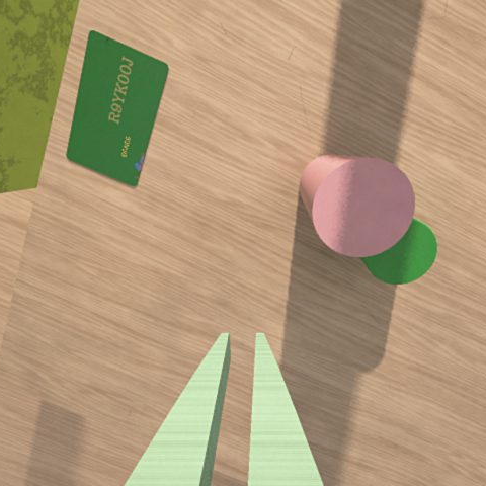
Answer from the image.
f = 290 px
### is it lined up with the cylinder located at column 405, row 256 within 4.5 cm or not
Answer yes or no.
No

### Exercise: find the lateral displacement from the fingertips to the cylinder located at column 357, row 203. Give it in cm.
Right by 4.7 cm

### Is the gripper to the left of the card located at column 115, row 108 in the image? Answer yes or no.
No

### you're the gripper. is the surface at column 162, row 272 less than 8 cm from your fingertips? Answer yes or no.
No

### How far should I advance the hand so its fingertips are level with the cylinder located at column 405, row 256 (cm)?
6.5 cm

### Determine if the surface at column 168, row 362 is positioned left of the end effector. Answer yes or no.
Yes

